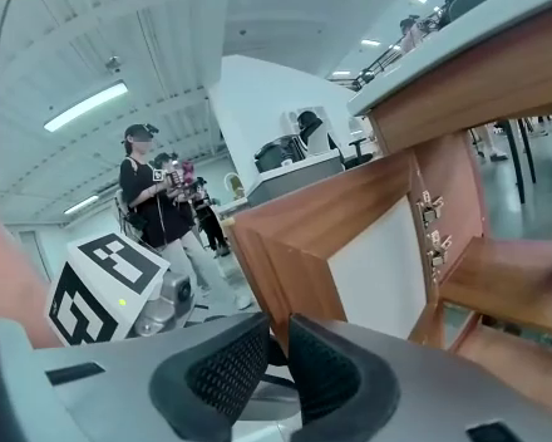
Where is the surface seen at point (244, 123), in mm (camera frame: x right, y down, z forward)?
(-576, -1741, 3148)

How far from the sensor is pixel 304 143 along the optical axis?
2.367m

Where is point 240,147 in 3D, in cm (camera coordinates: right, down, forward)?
(-54.8, -112.2, 276.0)

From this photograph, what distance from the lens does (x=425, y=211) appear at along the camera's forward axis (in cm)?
23.7

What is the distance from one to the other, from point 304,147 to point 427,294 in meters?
2.388

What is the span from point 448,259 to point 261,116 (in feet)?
12.313

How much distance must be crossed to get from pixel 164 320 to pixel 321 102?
4.837 metres

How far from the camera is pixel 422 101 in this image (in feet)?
0.552

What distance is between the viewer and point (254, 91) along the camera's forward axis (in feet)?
11.006

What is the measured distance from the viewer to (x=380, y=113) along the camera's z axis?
0.230 meters

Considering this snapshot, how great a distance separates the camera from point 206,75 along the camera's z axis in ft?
7.687

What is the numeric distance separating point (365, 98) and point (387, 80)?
0.140 feet

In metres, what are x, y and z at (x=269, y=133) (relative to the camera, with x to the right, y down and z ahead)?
(-0.133, -1.648, 3.386)

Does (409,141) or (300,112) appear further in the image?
(300,112)

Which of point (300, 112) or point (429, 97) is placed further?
point (300, 112)

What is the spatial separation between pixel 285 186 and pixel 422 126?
0.621m

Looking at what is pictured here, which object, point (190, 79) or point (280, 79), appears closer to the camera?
point (190, 79)

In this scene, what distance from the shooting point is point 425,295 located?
0.242 metres

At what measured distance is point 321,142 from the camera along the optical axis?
1819mm

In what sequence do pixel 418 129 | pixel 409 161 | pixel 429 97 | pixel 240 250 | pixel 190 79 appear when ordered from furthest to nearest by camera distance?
pixel 190 79 → pixel 409 161 → pixel 418 129 → pixel 429 97 → pixel 240 250

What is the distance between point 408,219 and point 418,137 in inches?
4.26

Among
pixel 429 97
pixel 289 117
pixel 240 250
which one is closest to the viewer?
pixel 240 250

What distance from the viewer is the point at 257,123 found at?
10.799 ft
